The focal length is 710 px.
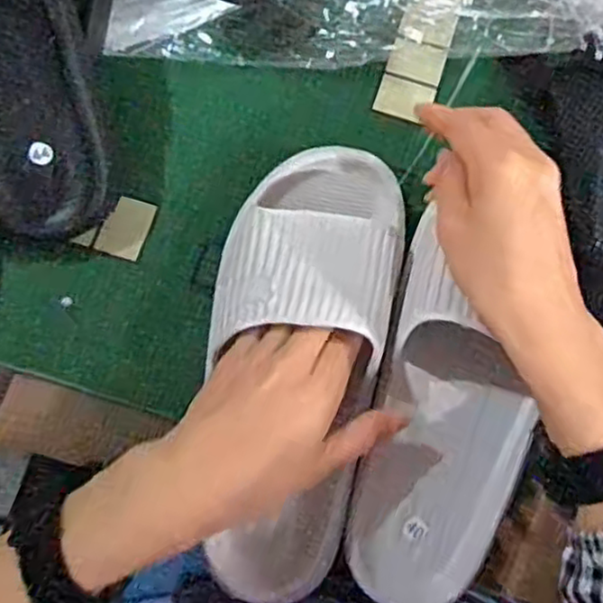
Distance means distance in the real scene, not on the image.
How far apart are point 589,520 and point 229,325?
0.208 metres

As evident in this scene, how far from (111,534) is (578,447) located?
0.710ft

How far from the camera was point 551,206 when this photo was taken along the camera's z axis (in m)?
0.332

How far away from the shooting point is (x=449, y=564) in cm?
39.7

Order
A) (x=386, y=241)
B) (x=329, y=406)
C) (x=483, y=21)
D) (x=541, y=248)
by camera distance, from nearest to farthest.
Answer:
(x=541, y=248)
(x=329, y=406)
(x=386, y=241)
(x=483, y=21)

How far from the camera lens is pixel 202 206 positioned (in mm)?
468

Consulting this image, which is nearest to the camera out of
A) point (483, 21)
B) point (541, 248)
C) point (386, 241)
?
point (541, 248)

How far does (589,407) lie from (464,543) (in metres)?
0.129

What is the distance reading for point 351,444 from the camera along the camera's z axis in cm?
36.9

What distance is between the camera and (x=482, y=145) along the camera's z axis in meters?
0.348

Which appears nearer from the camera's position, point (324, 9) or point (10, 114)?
point (10, 114)

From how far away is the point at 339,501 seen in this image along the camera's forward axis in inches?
15.84

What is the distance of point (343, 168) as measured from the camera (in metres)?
0.440

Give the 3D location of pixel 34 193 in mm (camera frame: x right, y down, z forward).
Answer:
(-165, -67, 447)

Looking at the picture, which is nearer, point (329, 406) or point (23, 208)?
point (329, 406)

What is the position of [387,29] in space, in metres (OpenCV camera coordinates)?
(0.059, -0.188, 0.478)

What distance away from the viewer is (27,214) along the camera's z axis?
0.451 m

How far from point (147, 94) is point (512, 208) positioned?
0.254 m

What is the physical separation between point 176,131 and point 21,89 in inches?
3.69

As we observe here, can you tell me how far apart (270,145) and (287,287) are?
0.439 feet

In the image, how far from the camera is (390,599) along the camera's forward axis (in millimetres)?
395

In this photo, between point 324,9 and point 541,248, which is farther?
point 324,9

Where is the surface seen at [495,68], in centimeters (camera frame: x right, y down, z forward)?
(12.5, -15.1, 44.4)
